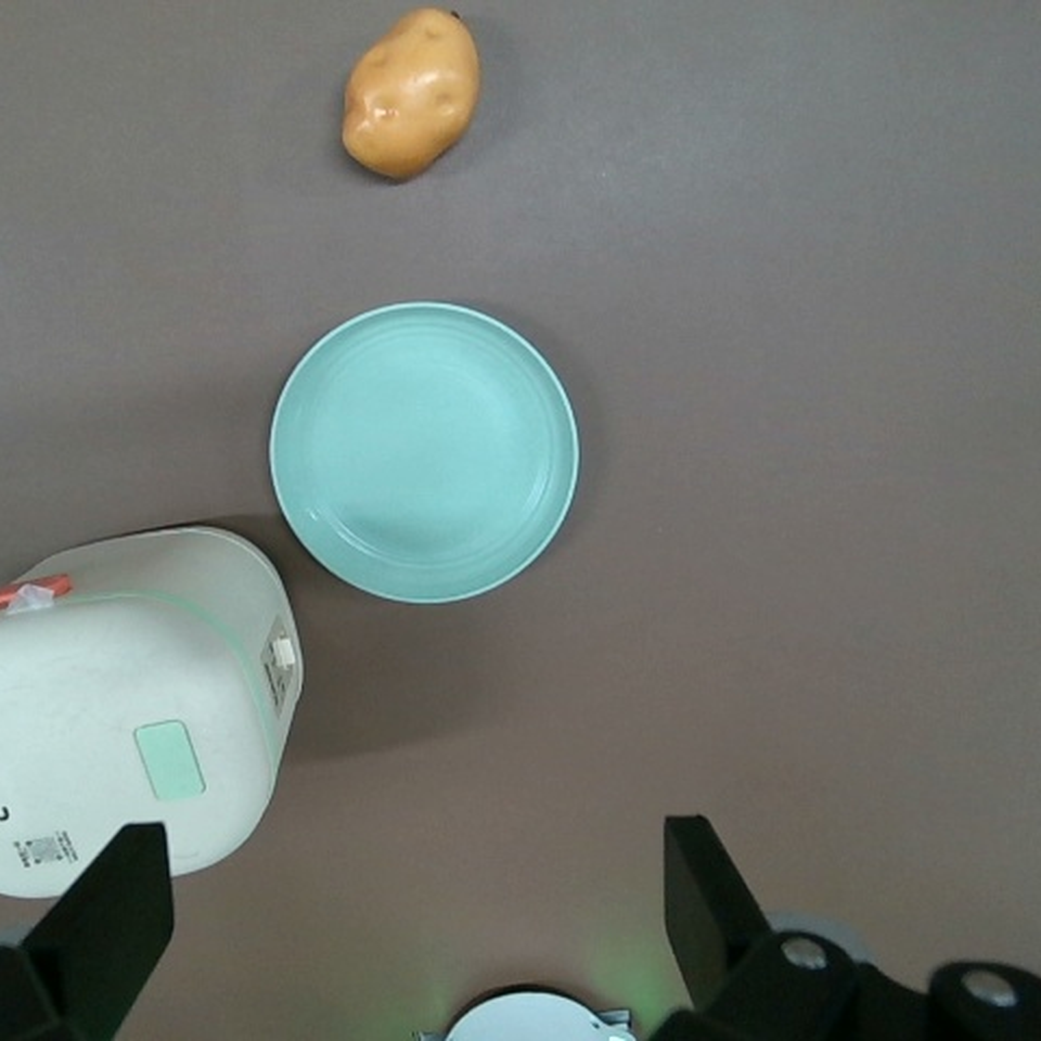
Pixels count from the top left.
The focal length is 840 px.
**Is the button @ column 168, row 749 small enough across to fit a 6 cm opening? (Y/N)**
Y

